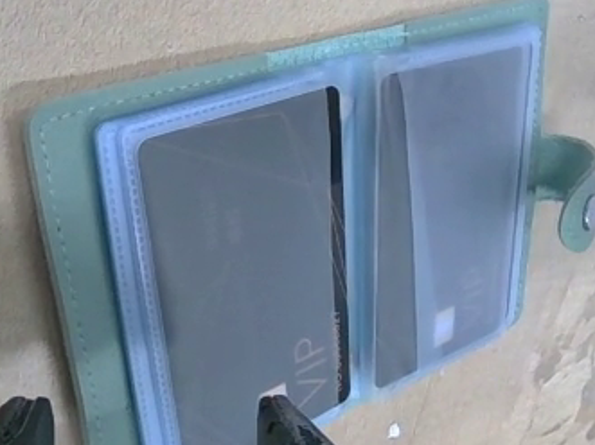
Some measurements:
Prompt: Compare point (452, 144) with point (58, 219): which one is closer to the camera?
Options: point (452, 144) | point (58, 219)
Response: point (58, 219)

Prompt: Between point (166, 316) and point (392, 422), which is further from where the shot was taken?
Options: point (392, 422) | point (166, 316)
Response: point (392, 422)

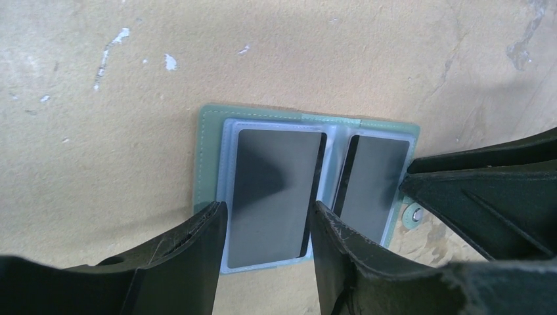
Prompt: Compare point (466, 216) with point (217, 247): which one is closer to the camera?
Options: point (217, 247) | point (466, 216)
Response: point (217, 247)

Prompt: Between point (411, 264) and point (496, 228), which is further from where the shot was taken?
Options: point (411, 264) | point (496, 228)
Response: point (496, 228)

